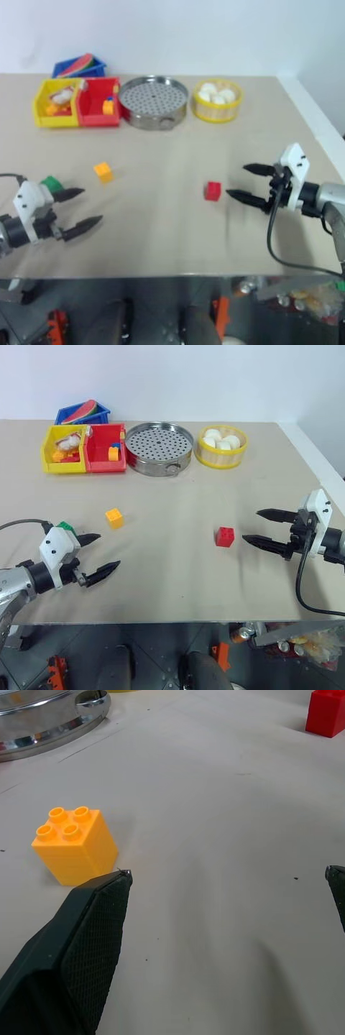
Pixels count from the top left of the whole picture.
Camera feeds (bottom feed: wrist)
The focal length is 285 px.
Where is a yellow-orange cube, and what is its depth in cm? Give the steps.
Location: (75, 844)
Endpoints: (41, 859), (107, 828)
Apparent size = sqrt((107 - 41)**2 + (859 - 828)**2) = 73 px
Real size ~ 4.1 cm
Distance = focal length * real size / apparent size = 285 * 4.1 / 73 = 16.0 cm
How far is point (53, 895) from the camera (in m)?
0.178
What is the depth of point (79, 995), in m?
0.061
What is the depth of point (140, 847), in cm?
20.2
